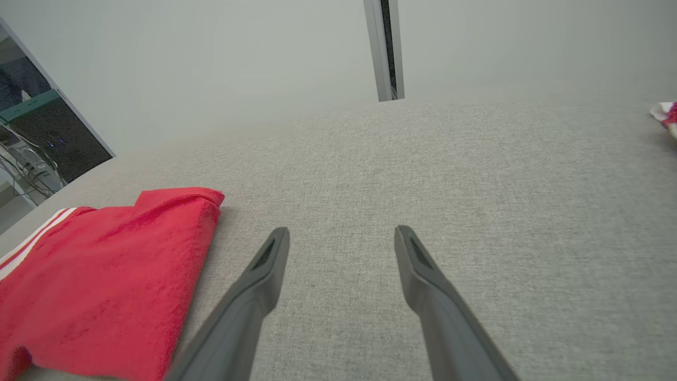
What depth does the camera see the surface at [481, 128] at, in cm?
Maybe 25.3cm.
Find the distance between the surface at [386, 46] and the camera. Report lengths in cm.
I'd estimate 60.6cm.
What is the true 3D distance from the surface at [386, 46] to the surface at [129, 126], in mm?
857mm or so.
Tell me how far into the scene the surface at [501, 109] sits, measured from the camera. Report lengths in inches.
Its depth is about 10.9in.
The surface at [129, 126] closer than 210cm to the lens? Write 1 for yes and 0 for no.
1
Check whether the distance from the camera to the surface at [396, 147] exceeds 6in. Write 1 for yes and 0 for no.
1
